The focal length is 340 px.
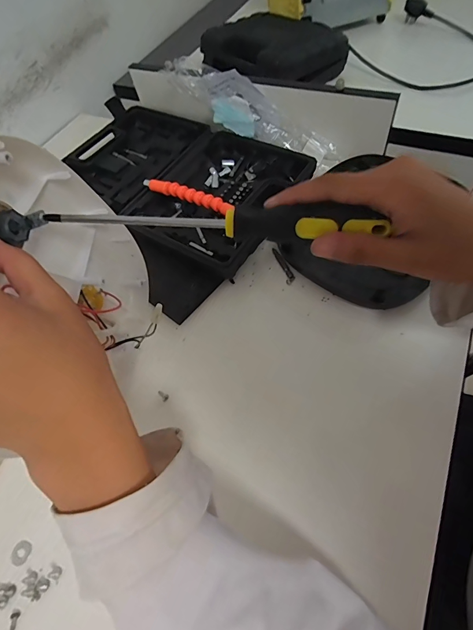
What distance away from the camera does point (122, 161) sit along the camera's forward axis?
0.501 metres

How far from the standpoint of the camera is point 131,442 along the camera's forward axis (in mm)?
178

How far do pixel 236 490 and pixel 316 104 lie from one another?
1.486 ft

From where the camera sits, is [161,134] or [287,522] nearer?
[287,522]

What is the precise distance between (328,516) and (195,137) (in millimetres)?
500

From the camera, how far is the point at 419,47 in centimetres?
66.7

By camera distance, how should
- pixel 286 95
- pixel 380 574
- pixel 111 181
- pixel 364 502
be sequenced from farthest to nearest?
pixel 111 181
pixel 286 95
pixel 364 502
pixel 380 574

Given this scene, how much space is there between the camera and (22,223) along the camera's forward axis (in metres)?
0.216

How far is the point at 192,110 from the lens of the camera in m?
0.493

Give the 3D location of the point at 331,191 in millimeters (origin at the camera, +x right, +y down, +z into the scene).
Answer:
(56, -73, 196)

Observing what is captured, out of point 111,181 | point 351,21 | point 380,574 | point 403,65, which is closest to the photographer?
point 380,574

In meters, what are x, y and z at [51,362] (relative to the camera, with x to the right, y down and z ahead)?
(-0.081, 0.020, 0.154)

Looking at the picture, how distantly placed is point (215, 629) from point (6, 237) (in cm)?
23.6

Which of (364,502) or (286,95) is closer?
(364,502)

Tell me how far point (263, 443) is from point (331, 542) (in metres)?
0.087

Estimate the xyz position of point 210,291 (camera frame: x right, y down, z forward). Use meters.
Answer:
(-0.029, -0.028, 0.389)

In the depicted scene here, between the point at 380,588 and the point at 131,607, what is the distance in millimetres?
185

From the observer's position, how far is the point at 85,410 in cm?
16.3

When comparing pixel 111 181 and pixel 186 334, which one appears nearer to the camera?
pixel 186 334

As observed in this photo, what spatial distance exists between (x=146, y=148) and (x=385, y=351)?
1.476 ft

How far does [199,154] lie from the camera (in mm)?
470

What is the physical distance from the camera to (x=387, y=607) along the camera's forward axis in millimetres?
246

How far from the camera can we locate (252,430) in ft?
1.042
